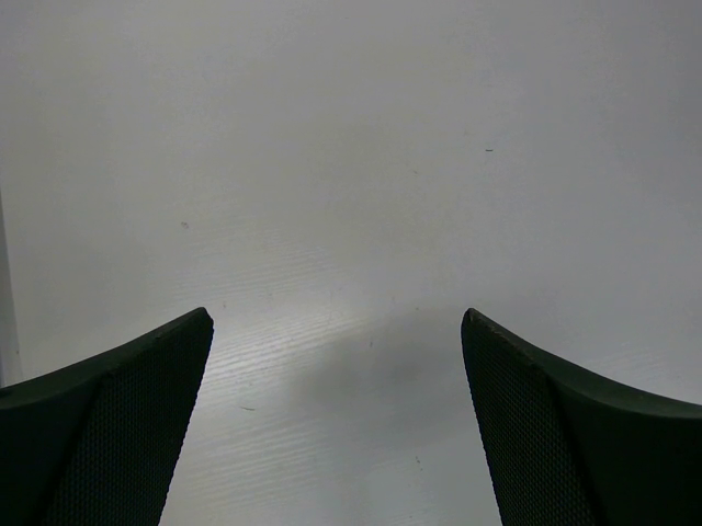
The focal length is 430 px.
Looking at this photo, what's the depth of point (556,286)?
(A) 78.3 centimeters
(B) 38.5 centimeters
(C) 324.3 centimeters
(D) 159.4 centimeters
B
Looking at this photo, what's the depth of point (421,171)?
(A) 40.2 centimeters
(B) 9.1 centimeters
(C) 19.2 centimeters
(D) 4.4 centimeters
A
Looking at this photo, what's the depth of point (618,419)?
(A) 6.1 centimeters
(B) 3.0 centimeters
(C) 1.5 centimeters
A
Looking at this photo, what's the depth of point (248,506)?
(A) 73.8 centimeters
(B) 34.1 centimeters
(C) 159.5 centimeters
B
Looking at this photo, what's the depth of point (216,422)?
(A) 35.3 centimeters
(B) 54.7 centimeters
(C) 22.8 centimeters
A
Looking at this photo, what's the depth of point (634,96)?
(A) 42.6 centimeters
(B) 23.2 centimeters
A
